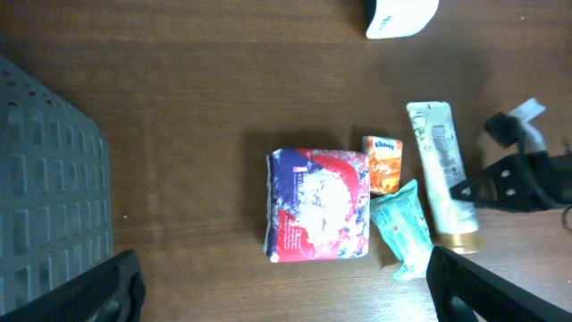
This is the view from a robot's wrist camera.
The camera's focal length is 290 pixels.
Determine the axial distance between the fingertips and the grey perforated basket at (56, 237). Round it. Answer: Approximately 11 cm.
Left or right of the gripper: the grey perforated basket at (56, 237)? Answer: That's left.
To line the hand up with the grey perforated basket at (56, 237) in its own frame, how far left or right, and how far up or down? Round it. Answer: Shift 19 cm left and 9 cm down.
